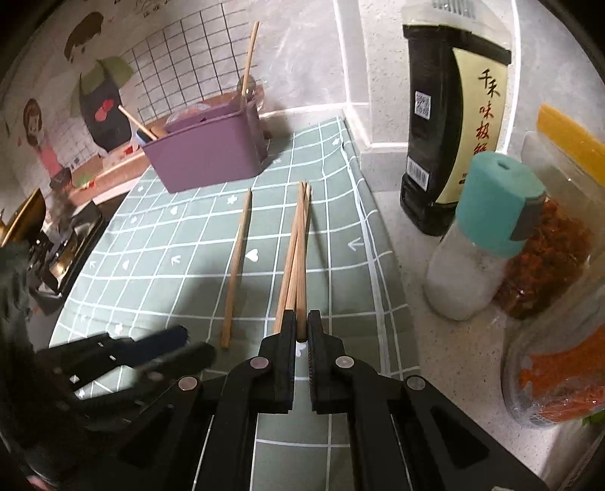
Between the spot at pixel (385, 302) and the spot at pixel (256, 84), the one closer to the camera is the spot at pixel (385, 302).
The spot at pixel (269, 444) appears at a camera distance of 11 centimetres.
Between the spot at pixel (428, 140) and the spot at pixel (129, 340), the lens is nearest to the spot at pixel (129, 340).
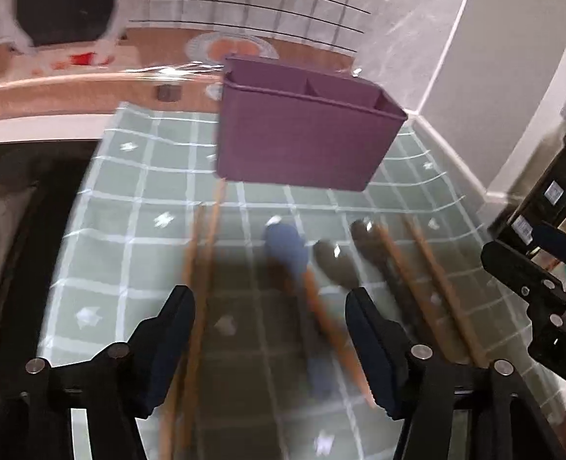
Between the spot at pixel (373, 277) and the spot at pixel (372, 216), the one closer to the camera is the spot at pixel (373, 277).
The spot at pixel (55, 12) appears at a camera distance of 21 centimetres.
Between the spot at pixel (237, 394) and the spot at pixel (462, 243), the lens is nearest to the spot at pixel (237, 394).
